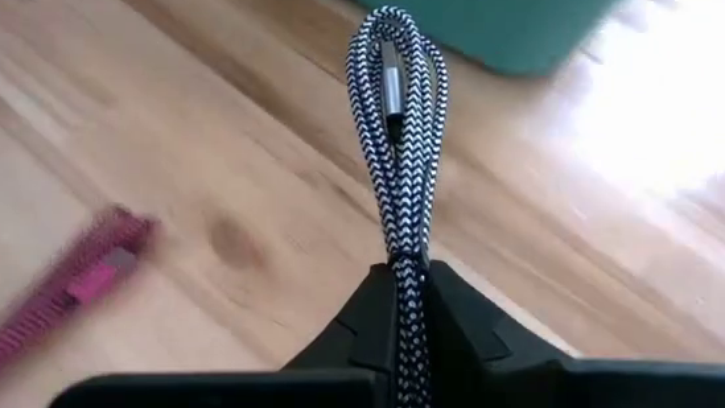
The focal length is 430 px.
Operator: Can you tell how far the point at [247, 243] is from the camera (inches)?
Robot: 8in.
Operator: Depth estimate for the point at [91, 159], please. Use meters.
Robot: Close to 0.21m.
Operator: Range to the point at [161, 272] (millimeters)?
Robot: That's 190mm.
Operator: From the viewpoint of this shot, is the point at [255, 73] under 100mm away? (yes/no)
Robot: No.
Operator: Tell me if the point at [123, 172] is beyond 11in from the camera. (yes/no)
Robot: No.
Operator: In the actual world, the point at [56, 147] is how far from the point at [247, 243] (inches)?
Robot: Around 4in.
